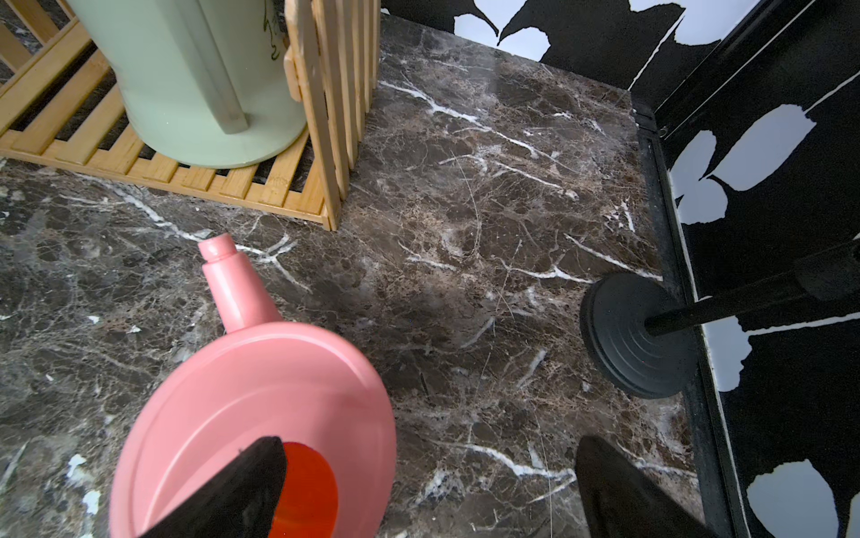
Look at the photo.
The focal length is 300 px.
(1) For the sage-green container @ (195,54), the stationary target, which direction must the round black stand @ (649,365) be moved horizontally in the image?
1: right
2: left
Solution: 2
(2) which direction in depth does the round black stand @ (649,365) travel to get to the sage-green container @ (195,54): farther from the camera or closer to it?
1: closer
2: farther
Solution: 1
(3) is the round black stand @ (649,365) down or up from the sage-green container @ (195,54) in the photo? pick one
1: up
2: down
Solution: 2
